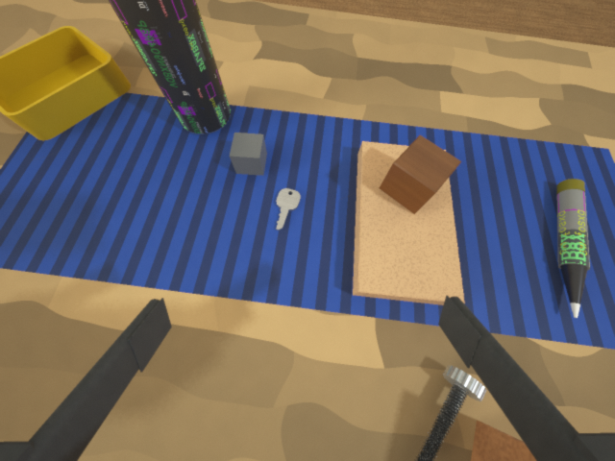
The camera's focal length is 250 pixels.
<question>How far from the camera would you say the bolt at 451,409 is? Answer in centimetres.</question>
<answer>around 15.8 centimetres</answer>
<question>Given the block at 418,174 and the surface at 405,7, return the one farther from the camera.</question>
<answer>the surface at 405,7</answer>
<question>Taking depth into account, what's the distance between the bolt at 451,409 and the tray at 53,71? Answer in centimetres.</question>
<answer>around 49.0 centimetres</answer>
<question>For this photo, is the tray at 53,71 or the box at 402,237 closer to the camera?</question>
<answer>the box</answer>
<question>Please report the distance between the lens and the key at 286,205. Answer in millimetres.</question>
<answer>around 221 millimetres</answer>
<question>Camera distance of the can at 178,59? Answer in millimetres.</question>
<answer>around 180 millimetres</answer>
